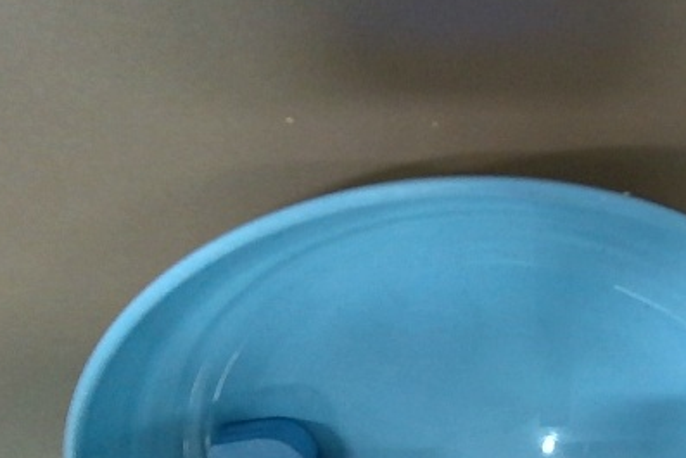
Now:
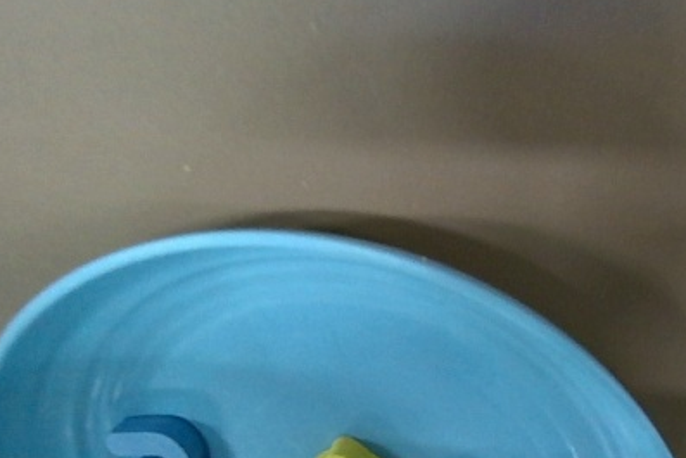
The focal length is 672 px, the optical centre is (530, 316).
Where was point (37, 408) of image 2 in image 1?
[128, 429]
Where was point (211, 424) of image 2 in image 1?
[325, 421]
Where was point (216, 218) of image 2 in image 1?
[319, 177]
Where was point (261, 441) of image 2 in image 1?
[384, 433]
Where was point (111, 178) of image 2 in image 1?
[186, 143]
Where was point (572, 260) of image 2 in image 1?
out of view
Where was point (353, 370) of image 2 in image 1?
[492, 340]
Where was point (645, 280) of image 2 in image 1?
out of view
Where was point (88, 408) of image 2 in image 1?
[184, 422]
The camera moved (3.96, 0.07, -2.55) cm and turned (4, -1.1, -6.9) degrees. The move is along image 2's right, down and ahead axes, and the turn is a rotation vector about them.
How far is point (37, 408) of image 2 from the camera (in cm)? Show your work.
In image 1: (128, 429)
Lens distortion: too large to triangulate
Depth by eye ~ 17.5 cm
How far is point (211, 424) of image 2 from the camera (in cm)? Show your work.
In image 1: (325, 421)
Lens distortion: small
With the camera's turn undone = (325, 421) rotated by (-4, 1.1, 6.9) degrees = (323, 444)
Parallax in x = 323 - 211 = 112 px
Pixels from centre = 323 - 530 = -207 px
Depth = (focal length * move right - pixels from centre * move ahead) / parallax = (672 * 3.96 - (-207) * (-2.55)) / 112 = (2661.12 - 527.85) / 112 = 2133.27 / 112 = 19.0 cm
